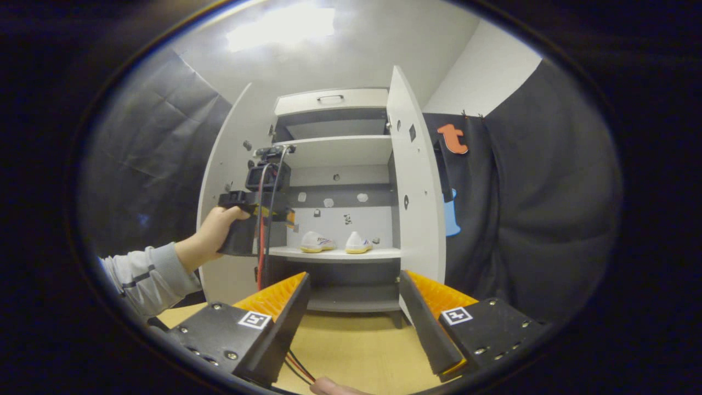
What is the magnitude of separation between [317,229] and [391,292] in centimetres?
45.4

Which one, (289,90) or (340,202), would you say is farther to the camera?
(289,90)

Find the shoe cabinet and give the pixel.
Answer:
(334, 104)

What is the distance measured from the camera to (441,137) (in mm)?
1008

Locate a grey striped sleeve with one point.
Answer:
(148, 274)

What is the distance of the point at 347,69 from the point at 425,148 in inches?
69.56

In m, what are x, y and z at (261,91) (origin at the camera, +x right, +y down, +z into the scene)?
(-0.326, -0.453, 0.454)

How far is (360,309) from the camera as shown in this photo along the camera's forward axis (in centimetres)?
45.4

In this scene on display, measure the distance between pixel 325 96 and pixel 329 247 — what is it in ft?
2.267

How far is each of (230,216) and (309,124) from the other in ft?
2.084

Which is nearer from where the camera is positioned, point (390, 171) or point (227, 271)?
point (227, 271)

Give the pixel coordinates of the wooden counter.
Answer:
[356, 356]

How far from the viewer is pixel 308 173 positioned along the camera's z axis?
85.7 centimetres

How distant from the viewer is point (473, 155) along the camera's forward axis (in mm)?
923

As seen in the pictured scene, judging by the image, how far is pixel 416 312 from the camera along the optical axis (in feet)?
0.302

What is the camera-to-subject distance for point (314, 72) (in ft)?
4.355

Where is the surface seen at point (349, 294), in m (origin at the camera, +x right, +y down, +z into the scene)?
(-0.008, 0.392, 0.566)

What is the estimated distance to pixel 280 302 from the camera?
3.61 inches

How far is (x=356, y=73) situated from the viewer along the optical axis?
1388 mm

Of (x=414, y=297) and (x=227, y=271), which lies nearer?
(x=414, y=297)
